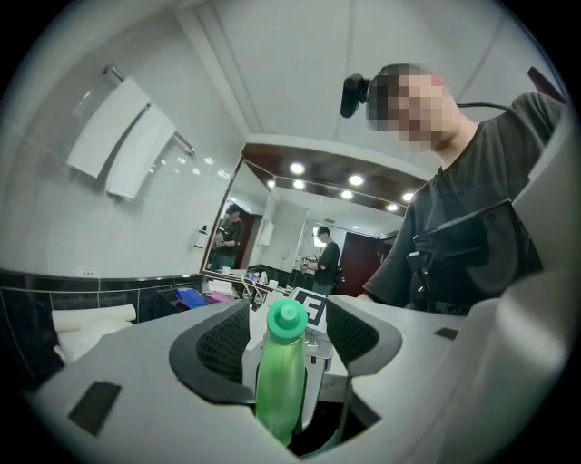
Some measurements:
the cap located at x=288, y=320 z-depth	0.101 meters
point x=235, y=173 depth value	1.110 meters
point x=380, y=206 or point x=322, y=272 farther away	Point x=322, y=272
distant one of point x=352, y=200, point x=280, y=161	Point x=352, y=200
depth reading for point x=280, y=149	1.039 meters
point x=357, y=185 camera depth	1.079 meters
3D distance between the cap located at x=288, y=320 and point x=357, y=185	1.236 meters
